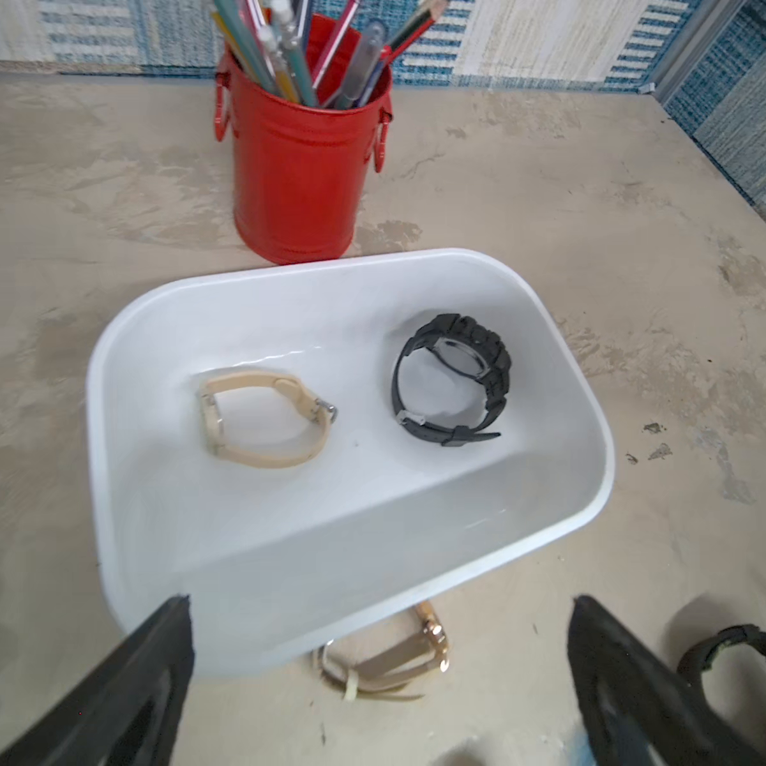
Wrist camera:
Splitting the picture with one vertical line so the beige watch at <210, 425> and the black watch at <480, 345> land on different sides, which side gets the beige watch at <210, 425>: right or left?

left

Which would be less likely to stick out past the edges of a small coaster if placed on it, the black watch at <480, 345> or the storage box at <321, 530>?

the black watch

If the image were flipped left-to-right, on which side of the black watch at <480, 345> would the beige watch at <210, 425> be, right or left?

right

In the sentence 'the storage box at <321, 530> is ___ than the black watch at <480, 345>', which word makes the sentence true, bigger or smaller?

bigger

